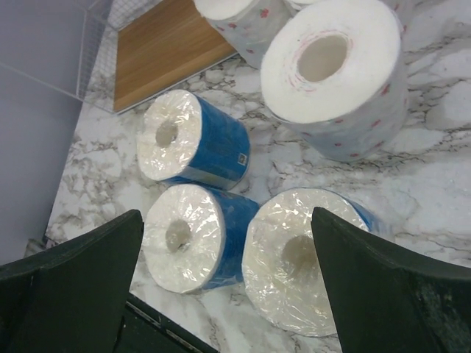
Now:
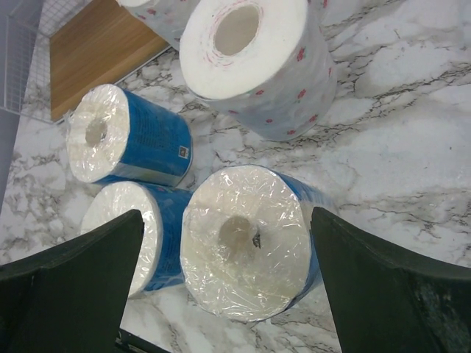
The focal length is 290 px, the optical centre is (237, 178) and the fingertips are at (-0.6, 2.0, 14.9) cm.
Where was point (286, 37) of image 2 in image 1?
[374, 72]
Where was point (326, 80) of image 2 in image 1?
[400, 111]
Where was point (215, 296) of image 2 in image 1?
[275, 306]
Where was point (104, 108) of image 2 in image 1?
[177, 112]
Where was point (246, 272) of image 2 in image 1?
[308, 290]
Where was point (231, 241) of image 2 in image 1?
[295, 258]
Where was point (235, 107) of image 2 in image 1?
[310, 131]
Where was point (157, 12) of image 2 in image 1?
[237, 27]
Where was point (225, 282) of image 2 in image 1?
[286, 295]
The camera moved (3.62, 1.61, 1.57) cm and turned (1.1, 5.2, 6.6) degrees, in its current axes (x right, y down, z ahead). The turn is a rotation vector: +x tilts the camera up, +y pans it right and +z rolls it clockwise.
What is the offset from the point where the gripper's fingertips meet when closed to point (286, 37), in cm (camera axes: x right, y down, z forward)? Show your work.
Same point in image 1: (374, 72)
Lens distortion: small
With the camera's turn undone = (374, 72) rotated by (-1.1, -5.2, -6.6) degrees = (330, 69)
Parallax in x = 330 - 286 = 44 px
Pixels from centre = 330 - 237 = 93 px
Depth = (focal length · move right - pixels from centre · move ahead) / parallax = (290 · 3.62 - 93 · 1.57) / 44 = (1049.8 - 146.01) / 44 = 903.79 / 44 = 20.5 cm
Right of the camera = (x - centre x) · depth / focal length = (286 - 237) · 20.5 / 290 = 3.5 cm
Down from the camera = (y - centre y) · depth / focal length = (37 - 178) · 20.5 / 290 = -10.0 cm
Offset = (right, down, depth) - fingertips = (3.5, -10.0, 20.5) - (-0.6, 2.0, 14.9) = (4.1, -12.0, 5.6) cm
Is that point where the fingertips would close? no
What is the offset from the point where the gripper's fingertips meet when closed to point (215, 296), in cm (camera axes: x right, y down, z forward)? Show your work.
Same point in image 1: (275, 306)
Lens distortion: small
With the camera's turn undone = (275, 306) rotated by (-1.1, -5.2, -6.6) degrees = (263, 308)
Parallax in x = 263 - 215 = 48 px
Pixels from centre = 263 - 237 = 26 px
Depth = (focal length · move right - pixels from centre · move ahead) / parallax = (290 · 3.62 - 26 · 1.57) / 48 = (1049.8 - 40.82) / 48 = 1008.98 / 48 = 21.0 cm
Right of the camera = (x - centre x) · depth / focal length = (215 - 237) · 21.0 / 290 = -1.6 cm
Down from the camera = (y - centre y) · depth / focal length = (296 - 178) · 21.0 / 290 = 8.5 cm
Offset = (right, down, depth) - fingertips = (-1.6, 8.5, 21.0) - (-0.6, 2.0, 14.9) = (-1.0, 6.5, 6.1) cm
Is that point where the fingertips would close? no
